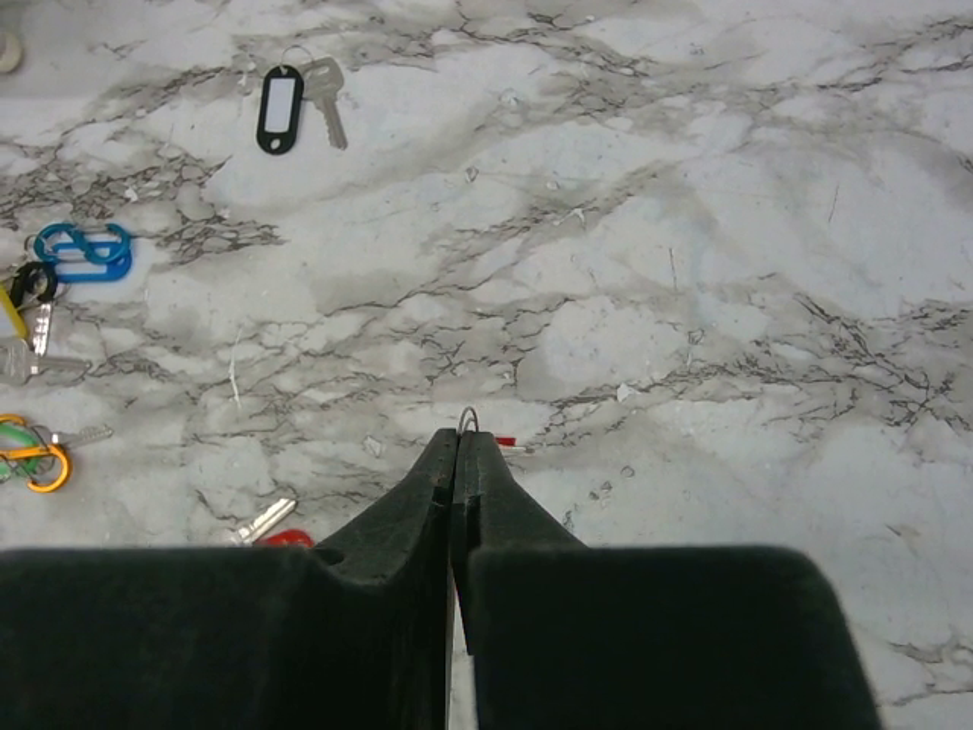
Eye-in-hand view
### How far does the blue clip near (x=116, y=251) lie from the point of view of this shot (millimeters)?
311mm

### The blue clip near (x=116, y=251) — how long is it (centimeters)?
4.3cm

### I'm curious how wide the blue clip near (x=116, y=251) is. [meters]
0.022m

